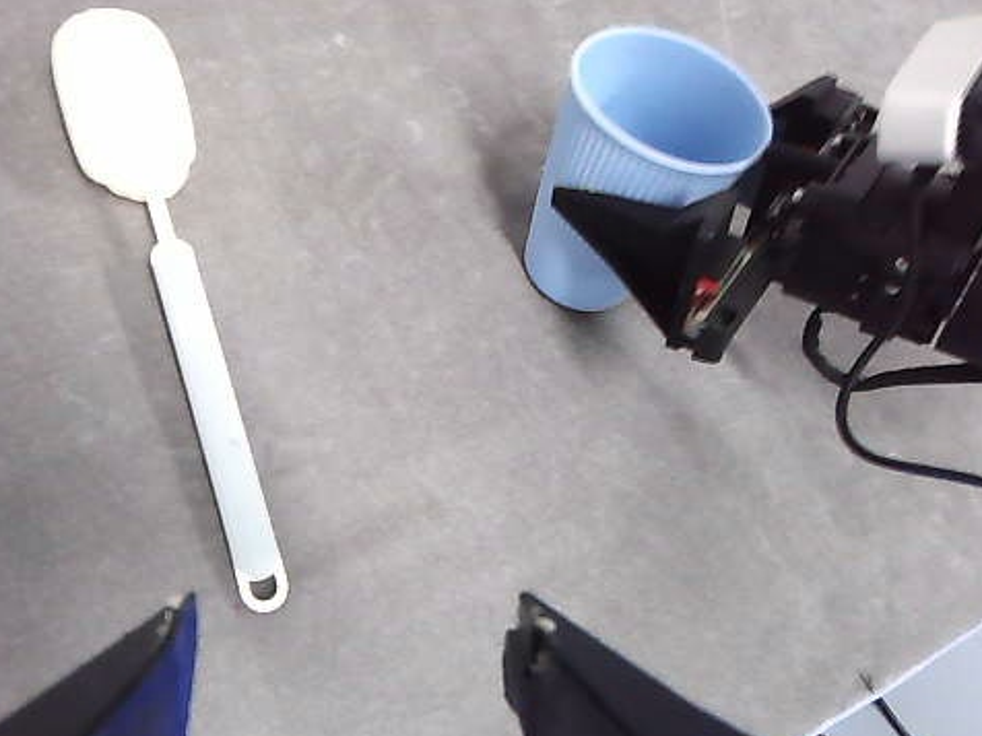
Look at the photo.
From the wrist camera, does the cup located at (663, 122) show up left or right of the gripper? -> right
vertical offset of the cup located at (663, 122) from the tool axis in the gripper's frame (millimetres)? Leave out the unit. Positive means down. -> -56
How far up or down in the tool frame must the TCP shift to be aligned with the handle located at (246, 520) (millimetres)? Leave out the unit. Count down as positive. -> 90
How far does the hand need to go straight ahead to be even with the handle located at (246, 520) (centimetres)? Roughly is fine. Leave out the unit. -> 23
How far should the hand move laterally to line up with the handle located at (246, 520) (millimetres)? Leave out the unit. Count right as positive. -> -45
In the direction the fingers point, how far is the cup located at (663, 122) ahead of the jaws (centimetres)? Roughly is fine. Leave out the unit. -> 35
